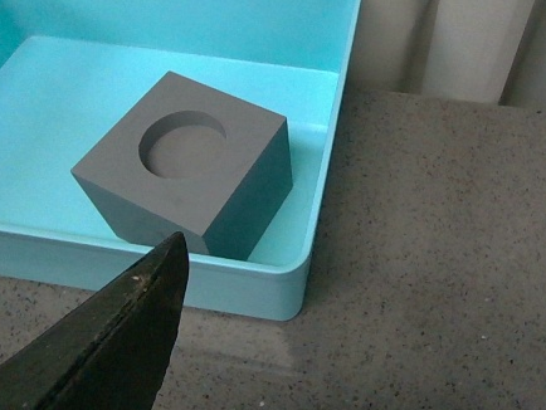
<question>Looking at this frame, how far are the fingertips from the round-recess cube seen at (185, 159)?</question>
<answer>0.221m.</answer>
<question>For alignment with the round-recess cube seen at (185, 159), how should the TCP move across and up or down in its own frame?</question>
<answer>Left 0.102m, then down 0.091m.</answer>
